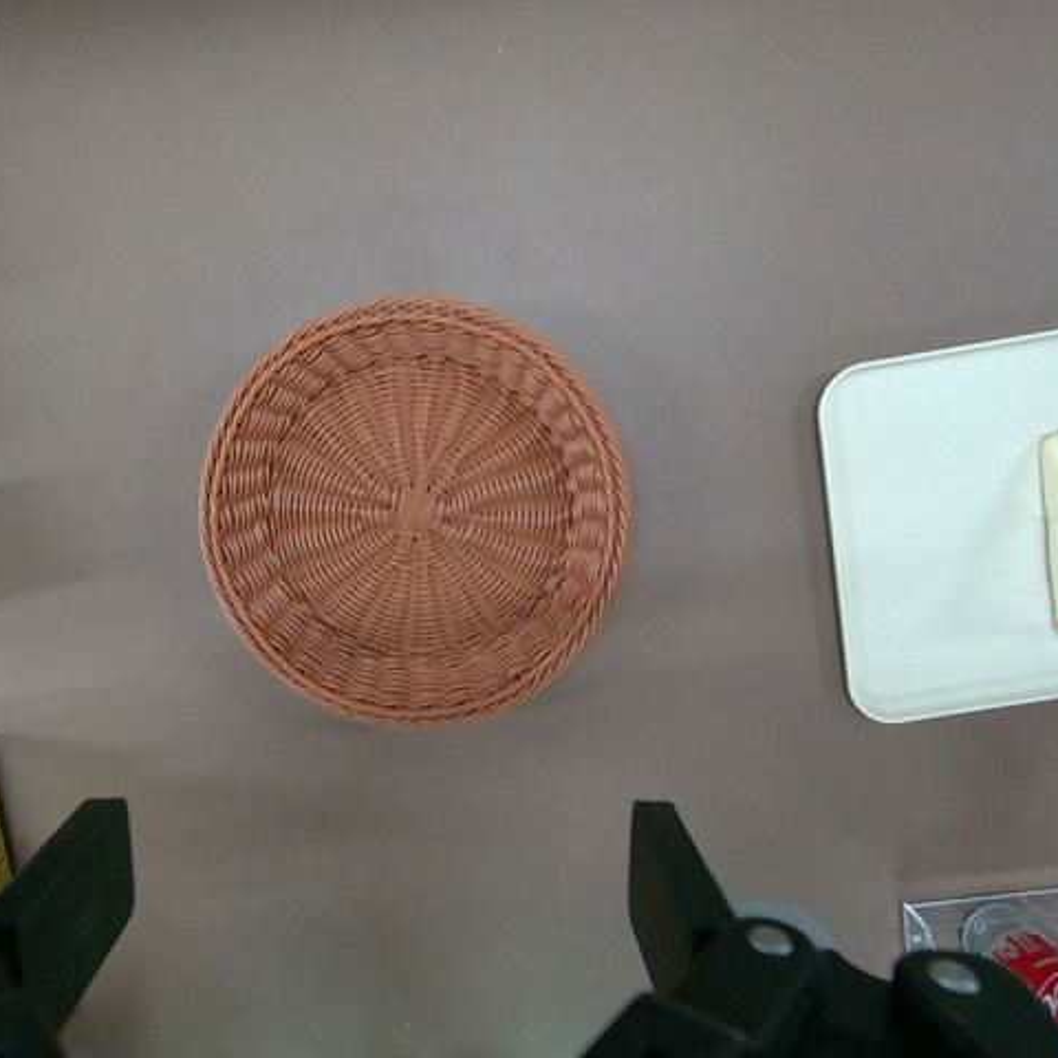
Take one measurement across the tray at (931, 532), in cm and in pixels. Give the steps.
Actual size ~ 26.4 cm
Edge pixels: (981, 345), (1020, 702)
Size in pixels = sqrt((1020 - 981)**2 + (702 - 345)**2) = 359 px
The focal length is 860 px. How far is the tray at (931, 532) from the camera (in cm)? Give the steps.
Distance from the camera = focal length * actual size / size in pixels = 860 * 26.4 / 359 = 63.2 cm
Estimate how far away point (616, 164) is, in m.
0.594
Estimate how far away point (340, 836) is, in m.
0.673
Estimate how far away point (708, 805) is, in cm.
65.5
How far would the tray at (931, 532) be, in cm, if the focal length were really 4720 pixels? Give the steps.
Distance from the camera = focal length * actual size / size in pixels = 4720 * 26.4 / 359 = 347.1 cm
